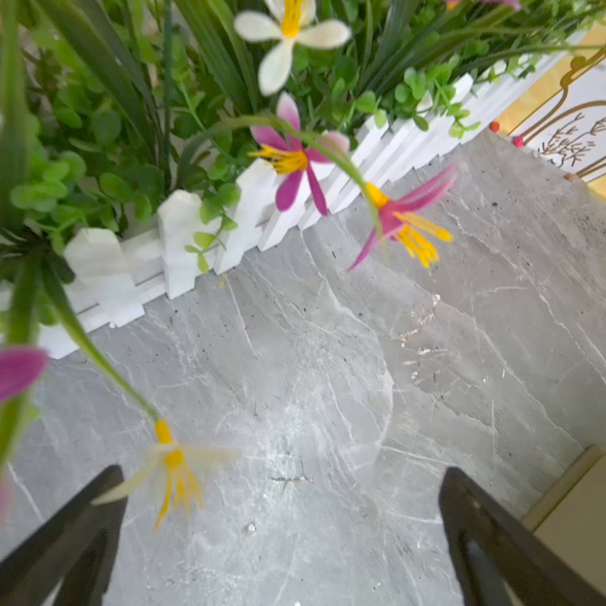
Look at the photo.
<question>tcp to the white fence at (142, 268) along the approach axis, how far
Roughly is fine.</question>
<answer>The white fence at (142, 268) is 10 centimeters ahead.</answer>
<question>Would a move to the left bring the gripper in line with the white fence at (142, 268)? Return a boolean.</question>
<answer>True</answer>
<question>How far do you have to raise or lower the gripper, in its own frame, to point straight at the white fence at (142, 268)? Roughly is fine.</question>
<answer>Shift 2 centimeters up.</answer>
